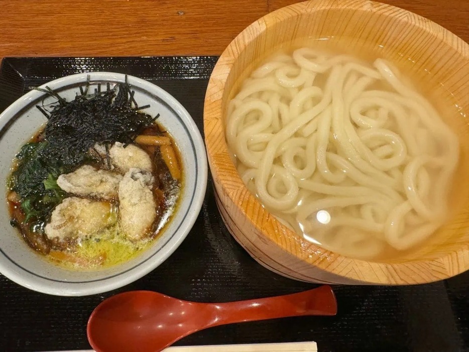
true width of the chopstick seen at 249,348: 5 mm.
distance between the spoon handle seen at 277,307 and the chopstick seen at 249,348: 34 mm.
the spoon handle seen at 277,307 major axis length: 87 mm.
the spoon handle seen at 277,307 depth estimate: 304 mm.
